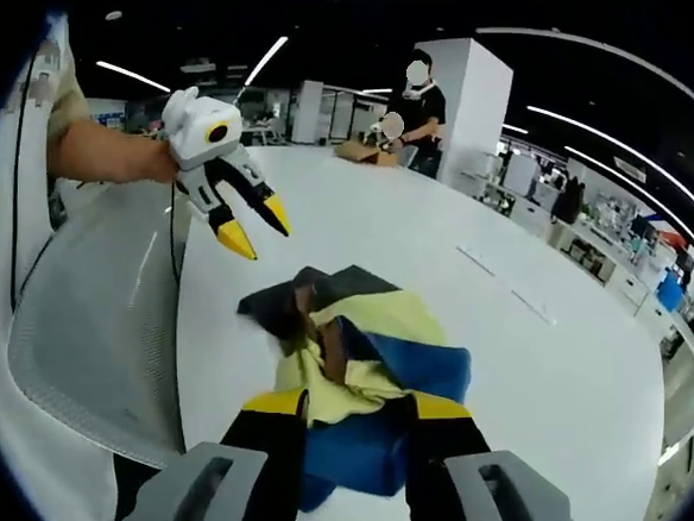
farther from lens, the white pillar at pixel <478, 96> or pixel <433, 309>: The white pillar at pixel <478, 96>.
pixel <496, 282> vs the brown cardboard box at pixel <365, 150> closest: Pixel <496, 282>.
pixel <282, 155> z-depth: 51.5 in.
